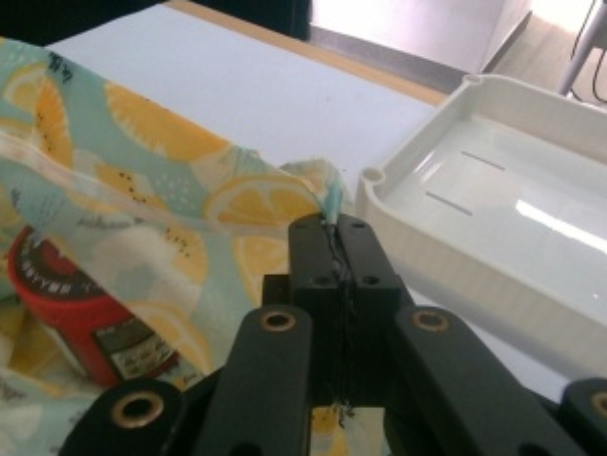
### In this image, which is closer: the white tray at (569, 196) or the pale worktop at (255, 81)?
The white tray

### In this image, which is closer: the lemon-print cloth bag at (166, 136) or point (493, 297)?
The lemon-print cloth bag at (166, 136)

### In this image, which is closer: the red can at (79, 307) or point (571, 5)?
The red can at (79, 307)

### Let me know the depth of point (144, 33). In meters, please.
0.479 meters

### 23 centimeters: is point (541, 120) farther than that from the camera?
Yep

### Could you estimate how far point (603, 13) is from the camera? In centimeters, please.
130.9 centimeters

